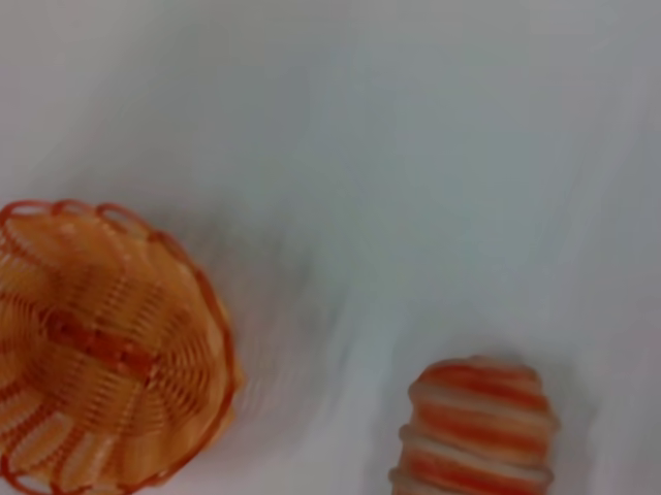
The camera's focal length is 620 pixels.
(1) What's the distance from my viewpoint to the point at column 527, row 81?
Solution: 315 millimeters
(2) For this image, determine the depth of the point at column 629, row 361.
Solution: 270 millimeters
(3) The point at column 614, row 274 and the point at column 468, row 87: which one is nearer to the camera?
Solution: the point at column 614, row 274
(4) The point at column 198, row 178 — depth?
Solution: 355 millimeters
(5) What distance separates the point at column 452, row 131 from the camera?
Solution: 319 millimeters
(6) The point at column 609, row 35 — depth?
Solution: 310 millimeters
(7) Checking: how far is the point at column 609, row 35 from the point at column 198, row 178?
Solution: 227 millimeters
